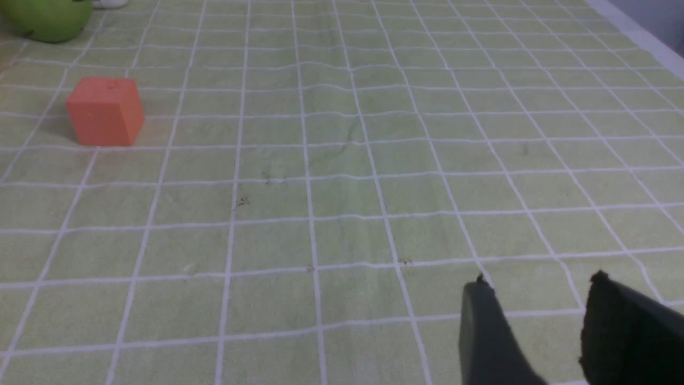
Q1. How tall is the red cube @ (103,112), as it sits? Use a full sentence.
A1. As it sits, the red cube @ (103,112) is 1.3 inches tall.

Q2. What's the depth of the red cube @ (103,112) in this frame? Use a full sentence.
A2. The red cube @ (103,112) appears at a camera distance of 13.0 inches.

